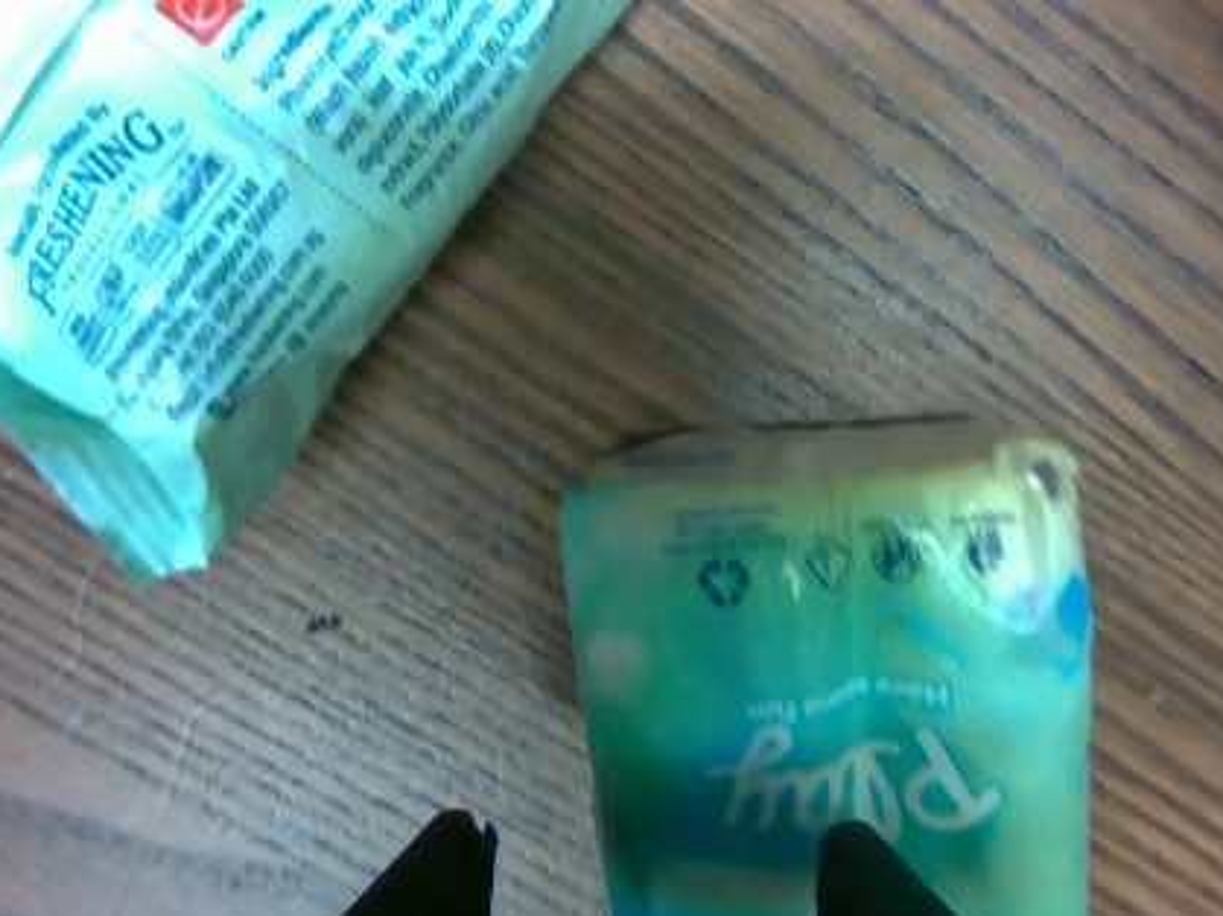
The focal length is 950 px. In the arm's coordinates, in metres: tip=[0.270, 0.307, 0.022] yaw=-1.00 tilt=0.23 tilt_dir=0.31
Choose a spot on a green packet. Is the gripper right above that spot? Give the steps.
Green packet: at (827, 593)
Going straight down, the gripper lands at: (678, 867)
Offset right in the image ~ 0.014 m
Offset up in the image ~ 0.029 m
Image right, in the arm's axes = (cos(yaw), sin(yaw)) = (cos(-1.00), sin(-1.00)) = (0.540, -0.841)
Image up, in the arm's axes = (-sin(yaw), cos(yaw)) = (0.841, 0.540)
Move = offset right * image right + offset up * image up = 0.014 * (0.540, -0.841) + 0.029 * (0.841, 0.540) = (0.032, 0.004) m
Target = tip + move = (0.270, 0.307) + (0.032, 0.004) = (0.302, 0.311) m
Distance to move = sqrt(0.032**2 + 0.004**2) = 0.032 m
Lined up (within 0.02 m)? 0.032 >= 0.02, so no
